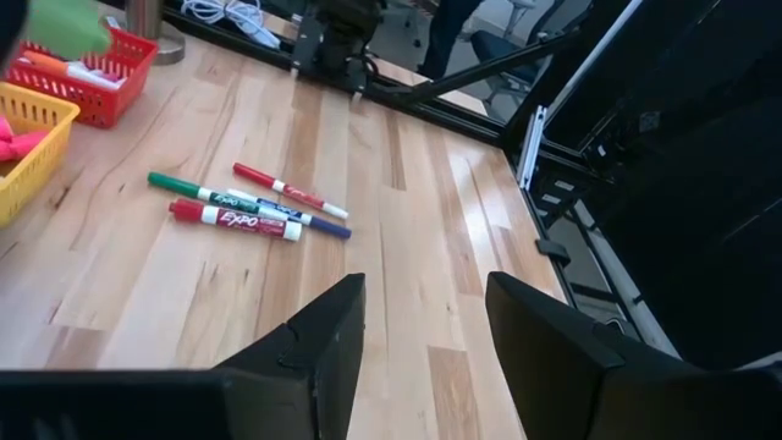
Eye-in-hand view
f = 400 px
In a horizontally flipped print of this photo, which half, right or left, should you tell a friend to check for the red marker at 193,213?
right
In a left-right flipped copy of this image, is the green-capped marker at 166,182 to the right or left of the gripper?
right
If I slice the image with a vertical cut through the gripper, which piece, right or left, would not contain the green-capped marker at 166,182?
right
If a printed copy of the photo were rotated by 180 degrees once, where would the red marker at 193,213 be, right or left?
right
Suppose someone pokes the yellow bin at 33,110 so it slides right in the picture; does it go toward the centre or away from the centre of the frame?
toward the centre
Does the yellow bin at 33,110 come before or after the image centre in a left-to-right scan?
before
